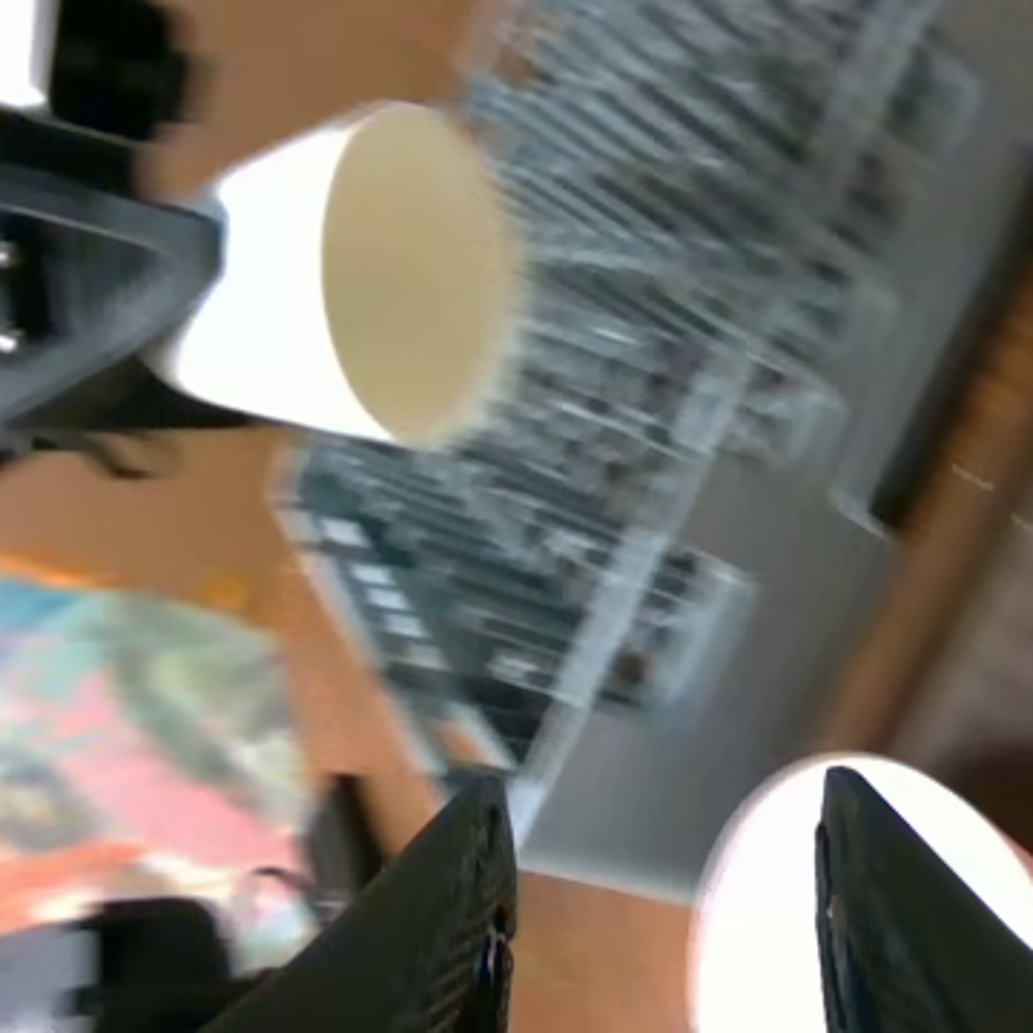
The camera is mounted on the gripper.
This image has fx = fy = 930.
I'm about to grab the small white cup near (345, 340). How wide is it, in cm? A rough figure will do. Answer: 7 centimetres
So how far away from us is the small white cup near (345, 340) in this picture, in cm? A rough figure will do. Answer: 21 centimetres
